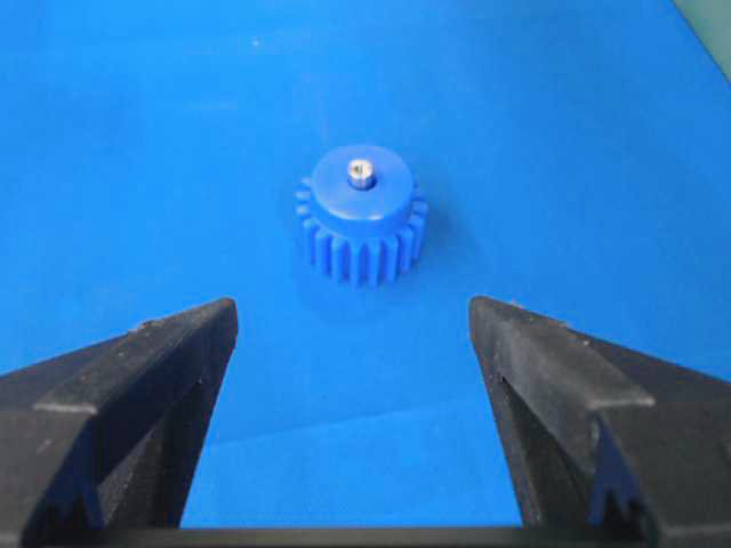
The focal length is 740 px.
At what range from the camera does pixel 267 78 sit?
45.4cm

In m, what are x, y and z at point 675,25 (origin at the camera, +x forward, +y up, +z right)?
(0.495, 0.173, 0.210)

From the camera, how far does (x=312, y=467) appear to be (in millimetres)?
313

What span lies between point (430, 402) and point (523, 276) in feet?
0.284

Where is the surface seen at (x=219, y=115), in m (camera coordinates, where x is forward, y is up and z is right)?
(0.434, 0.099, -0.082)

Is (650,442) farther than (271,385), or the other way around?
(271,385)

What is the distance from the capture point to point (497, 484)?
0.311m

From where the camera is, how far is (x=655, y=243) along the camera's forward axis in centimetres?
38.7

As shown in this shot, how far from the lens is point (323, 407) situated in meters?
0.329

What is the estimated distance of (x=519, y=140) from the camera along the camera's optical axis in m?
0.429

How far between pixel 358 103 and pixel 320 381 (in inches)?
7.37

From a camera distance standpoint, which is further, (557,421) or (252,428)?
(252,428)

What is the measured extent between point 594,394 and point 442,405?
24.0 centimetres

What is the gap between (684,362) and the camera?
0.347m

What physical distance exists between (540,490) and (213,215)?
11.81 inches

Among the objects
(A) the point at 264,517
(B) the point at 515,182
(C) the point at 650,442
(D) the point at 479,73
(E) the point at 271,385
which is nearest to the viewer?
(C) the point at 650,442

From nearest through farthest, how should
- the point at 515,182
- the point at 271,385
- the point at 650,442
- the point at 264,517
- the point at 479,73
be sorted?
the point at 650,442 < the point at 264,517 < the point at 271,385 < the point at 515,182 < the point at 479,73

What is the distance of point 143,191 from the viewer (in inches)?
15.71

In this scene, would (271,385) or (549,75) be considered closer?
(271,385)

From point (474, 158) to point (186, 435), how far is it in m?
0.322

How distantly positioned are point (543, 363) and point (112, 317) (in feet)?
0.926

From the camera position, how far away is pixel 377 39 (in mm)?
478

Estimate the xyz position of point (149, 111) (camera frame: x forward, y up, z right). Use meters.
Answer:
(0.435, 0.102, -0.124)
